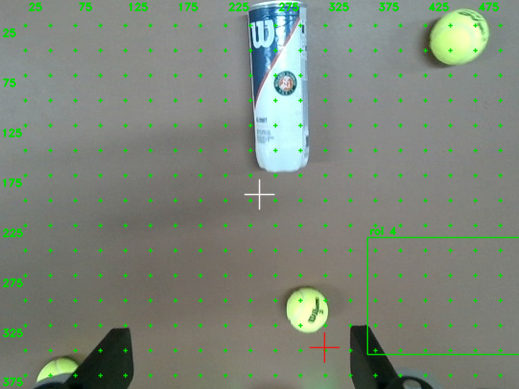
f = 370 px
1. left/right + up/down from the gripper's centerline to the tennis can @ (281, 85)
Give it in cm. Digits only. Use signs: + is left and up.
[-3.3, 16.3]
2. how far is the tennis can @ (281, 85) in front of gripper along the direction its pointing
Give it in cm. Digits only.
32.4
